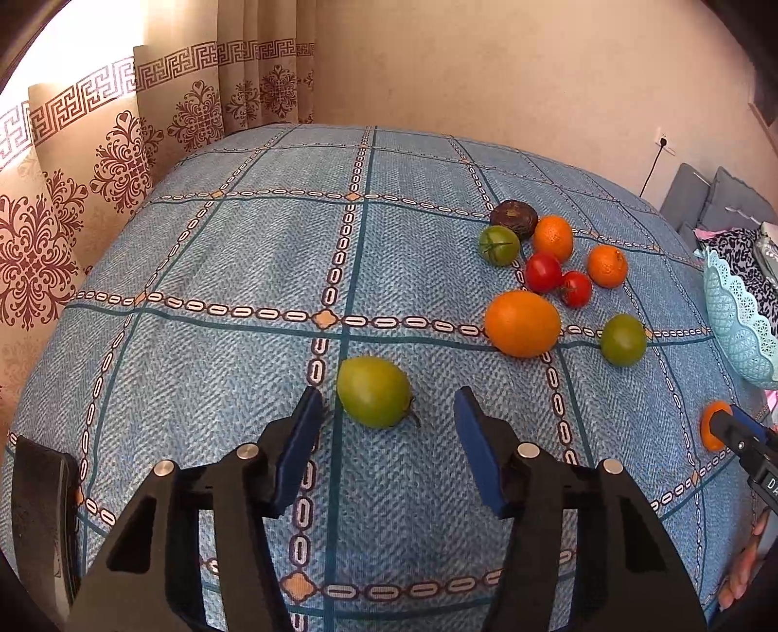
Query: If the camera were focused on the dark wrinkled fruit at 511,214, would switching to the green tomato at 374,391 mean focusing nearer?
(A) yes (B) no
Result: A
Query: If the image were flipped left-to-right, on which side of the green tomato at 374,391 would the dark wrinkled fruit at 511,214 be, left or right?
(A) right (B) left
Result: B
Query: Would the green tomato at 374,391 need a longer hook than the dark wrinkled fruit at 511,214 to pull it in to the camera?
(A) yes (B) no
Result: B
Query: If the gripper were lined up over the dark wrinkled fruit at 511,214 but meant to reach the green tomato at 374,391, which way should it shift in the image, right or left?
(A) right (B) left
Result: B
